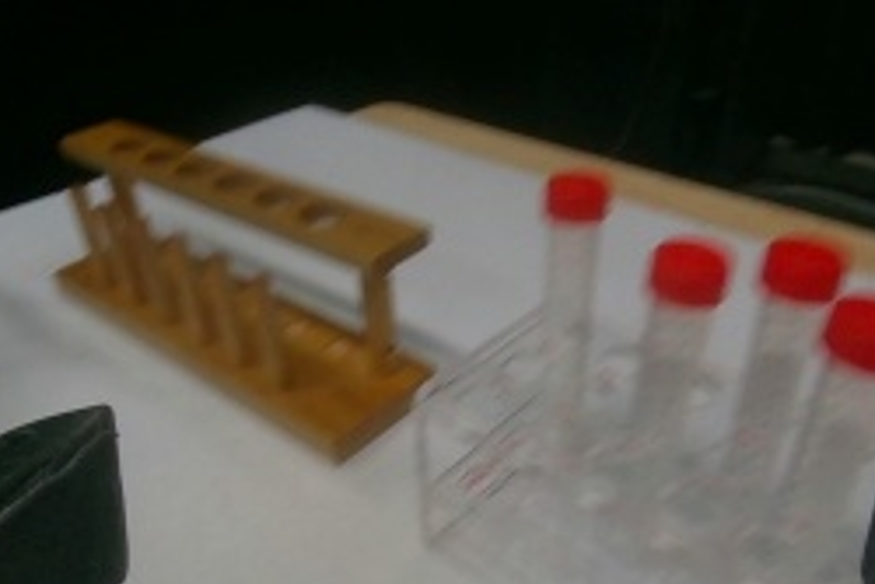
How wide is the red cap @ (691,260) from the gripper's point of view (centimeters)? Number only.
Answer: 1.9
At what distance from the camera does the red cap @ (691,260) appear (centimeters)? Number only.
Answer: 19.5
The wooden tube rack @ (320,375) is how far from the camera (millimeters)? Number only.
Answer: 353
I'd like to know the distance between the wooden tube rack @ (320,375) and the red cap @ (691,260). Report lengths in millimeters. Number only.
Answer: 197
